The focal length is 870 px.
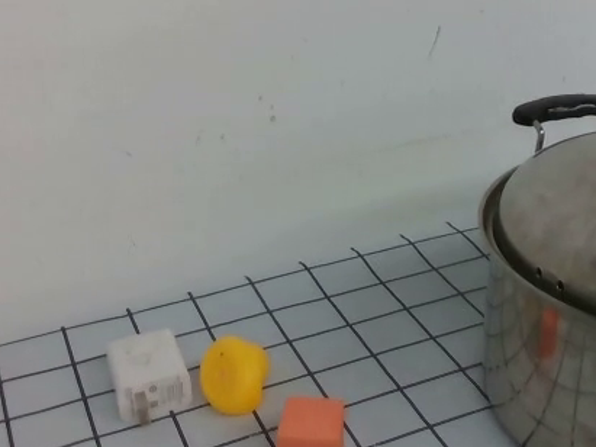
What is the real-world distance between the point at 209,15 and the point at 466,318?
29.5cm

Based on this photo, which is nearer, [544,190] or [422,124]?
[544,190]

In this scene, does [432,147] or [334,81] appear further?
[432,147]

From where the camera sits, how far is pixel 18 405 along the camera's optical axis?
0.59 metres

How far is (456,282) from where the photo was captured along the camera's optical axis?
71.0 centimetres

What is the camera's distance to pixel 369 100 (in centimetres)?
71.1

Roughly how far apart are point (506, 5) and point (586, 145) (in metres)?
0.23

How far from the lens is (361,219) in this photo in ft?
2.49

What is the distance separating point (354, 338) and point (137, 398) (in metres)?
0.17

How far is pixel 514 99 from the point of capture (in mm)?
774

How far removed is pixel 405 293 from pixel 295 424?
21.1cm

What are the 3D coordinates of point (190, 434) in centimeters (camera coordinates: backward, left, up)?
(-55.9, 6.7, -13.3)

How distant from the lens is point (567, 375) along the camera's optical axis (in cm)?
47.9

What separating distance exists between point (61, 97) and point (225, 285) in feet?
0.67

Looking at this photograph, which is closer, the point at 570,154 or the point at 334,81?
the point at 570,154

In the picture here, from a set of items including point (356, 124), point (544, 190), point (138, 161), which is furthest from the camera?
point (356, 124)

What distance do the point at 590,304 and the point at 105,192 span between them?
0.36 m

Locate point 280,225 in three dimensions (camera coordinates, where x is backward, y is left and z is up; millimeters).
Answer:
(-725, 14, -2)

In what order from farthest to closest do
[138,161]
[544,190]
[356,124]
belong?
1. [356,124]
2. [138,161]
3. [544,190]

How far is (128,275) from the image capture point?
0.68 meters

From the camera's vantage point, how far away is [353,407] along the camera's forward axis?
0.58 meters

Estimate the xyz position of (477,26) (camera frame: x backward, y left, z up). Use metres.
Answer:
(-0.723, -0.150, 0.164)

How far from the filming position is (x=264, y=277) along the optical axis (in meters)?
0.72
